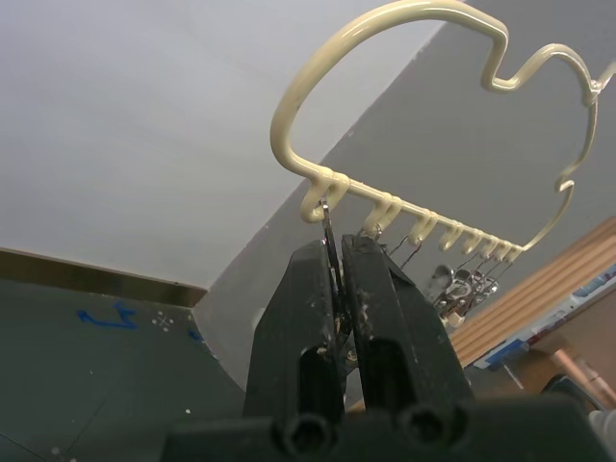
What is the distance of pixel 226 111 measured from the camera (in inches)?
29.40

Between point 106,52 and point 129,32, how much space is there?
5.2 cm

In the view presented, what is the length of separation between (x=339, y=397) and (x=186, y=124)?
74.8 cm

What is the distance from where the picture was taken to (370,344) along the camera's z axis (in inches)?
2.54

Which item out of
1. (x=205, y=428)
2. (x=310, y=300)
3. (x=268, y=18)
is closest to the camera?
(x=205, y=428)

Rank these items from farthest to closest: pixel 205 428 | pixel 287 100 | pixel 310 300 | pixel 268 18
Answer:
pixel 268 18 > pixel 287 100 > pixel 310 300 > pixel 205 428

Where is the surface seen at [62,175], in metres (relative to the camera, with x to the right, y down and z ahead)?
(-0.458, -0.102, 0.697)

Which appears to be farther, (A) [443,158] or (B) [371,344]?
(A) [443,158]

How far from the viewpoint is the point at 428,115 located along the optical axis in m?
0.826

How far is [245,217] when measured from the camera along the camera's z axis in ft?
3.222

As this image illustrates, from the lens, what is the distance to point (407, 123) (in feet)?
2.773

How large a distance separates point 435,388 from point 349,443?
0.019 meters

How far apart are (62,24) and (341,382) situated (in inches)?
26.68

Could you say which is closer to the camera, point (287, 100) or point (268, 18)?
point (287, 100)

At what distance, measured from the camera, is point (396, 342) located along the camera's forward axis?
0.206ft

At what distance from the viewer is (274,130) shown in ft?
0.377

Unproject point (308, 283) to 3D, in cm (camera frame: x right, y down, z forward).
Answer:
(0.0, 1.1, 7.8)

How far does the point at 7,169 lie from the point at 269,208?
0.546m

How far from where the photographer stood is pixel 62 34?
0.550 metres

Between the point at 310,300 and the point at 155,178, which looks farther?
the point at 155,178

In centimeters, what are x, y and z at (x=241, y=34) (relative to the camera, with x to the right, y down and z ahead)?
(-11.9, -34.1, 65.5)

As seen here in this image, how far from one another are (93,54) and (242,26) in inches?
9.48

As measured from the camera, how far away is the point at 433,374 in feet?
0.201
